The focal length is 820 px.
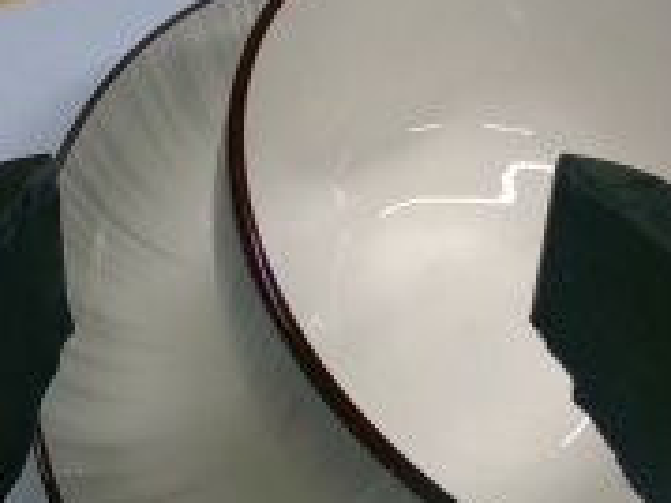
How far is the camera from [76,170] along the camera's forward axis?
0.469ft

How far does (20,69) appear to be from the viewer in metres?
0.19

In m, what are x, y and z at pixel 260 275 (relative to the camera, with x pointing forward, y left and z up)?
(0.095, 0.009, -0.003)

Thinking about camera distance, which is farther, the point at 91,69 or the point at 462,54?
the point at 91,69

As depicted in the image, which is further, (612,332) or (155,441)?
(155,441)

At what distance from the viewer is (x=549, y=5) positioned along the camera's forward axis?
152 mm

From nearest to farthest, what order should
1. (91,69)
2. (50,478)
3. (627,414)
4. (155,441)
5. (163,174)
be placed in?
1. (627,414)
2. (50,478)
3. (155,441)
4. (163,174)
5. (91,69)

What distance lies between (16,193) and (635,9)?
115mm

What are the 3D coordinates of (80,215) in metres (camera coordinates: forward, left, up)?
(0.143, 0.046, 0.006)

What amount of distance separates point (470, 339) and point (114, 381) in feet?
0.26

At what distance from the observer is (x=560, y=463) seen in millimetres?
172

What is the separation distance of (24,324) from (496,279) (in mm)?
123

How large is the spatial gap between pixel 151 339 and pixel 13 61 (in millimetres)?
82

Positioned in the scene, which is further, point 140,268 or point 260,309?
point 140,268

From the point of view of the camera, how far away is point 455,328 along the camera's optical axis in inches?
7.12

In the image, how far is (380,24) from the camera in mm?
144

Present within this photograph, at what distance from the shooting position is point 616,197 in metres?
0.09

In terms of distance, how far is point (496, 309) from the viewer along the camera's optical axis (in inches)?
7.29

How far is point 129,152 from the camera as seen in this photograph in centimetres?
15.7

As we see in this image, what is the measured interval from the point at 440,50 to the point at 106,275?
7.5cm

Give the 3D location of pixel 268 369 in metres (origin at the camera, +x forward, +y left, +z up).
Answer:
(0.100, 0.009, -0.015)

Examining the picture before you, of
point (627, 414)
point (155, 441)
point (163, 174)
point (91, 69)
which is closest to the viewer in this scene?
point (627, 414)

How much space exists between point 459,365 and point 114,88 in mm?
92
